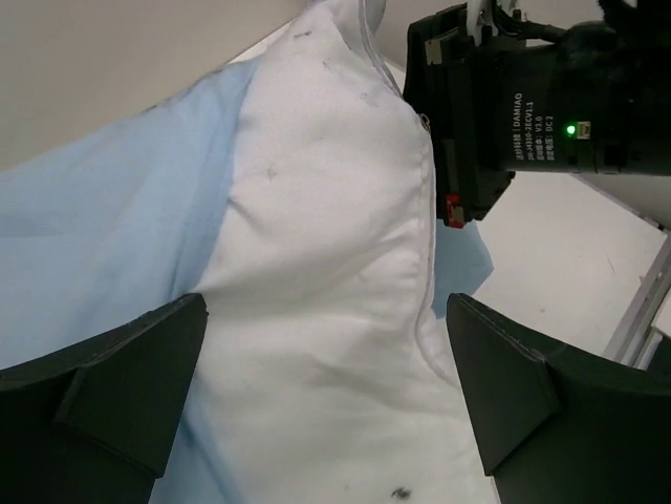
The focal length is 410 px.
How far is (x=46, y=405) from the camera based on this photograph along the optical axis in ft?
0.23

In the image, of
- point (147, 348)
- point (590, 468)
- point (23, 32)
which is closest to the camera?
point (590, 468)

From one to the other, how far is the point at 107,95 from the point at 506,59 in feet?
1.79

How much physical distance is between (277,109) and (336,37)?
0.04 meters

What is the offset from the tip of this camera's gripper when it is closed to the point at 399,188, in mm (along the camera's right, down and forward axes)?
(32, -46, 25)

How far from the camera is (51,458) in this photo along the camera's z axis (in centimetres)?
7.2

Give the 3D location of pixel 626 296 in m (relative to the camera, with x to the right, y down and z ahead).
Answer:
(0.377, 0.051, 0.531)

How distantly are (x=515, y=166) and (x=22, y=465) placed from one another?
0.20m

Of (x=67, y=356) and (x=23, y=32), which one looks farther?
(x=23, y=32)

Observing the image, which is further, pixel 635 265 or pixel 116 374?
pixel 635 265

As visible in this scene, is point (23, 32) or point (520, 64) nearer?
point (520, 64)

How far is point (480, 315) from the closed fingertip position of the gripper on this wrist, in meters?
0.06

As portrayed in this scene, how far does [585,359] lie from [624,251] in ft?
1.93

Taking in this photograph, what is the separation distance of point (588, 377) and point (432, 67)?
154mm

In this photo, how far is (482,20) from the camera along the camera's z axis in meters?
0.17

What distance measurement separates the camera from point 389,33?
2.355 feet

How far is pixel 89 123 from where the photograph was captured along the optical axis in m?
0.55

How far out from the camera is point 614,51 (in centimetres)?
15.1

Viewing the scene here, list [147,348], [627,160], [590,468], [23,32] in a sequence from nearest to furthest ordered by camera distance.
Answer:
[590,468] → [147,348] → [627,160] → [23,32]

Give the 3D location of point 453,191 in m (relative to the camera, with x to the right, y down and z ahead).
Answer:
(0.058, -0.033, 0.207)

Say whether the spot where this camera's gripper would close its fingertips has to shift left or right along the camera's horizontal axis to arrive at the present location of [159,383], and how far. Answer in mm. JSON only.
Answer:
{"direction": "left", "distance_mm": 45}

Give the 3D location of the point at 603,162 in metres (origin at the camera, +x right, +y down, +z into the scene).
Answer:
(0.108, -0.039, 0.165)

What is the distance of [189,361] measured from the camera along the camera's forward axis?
139 mm

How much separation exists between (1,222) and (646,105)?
42.3 cm

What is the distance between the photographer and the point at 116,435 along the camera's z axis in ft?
0.30

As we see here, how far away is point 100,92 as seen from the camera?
0.53 meters

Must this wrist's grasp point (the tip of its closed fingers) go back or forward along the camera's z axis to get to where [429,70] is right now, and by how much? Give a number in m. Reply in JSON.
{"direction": "forward", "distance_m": 0.037}
